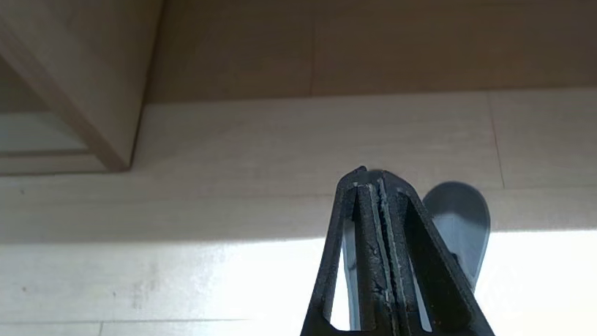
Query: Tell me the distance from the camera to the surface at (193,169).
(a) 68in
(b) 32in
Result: b
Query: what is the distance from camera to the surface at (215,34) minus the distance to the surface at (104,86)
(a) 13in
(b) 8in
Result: b
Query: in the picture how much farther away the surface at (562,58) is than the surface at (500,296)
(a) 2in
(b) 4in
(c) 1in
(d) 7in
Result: d
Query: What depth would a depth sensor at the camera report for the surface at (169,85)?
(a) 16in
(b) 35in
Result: b
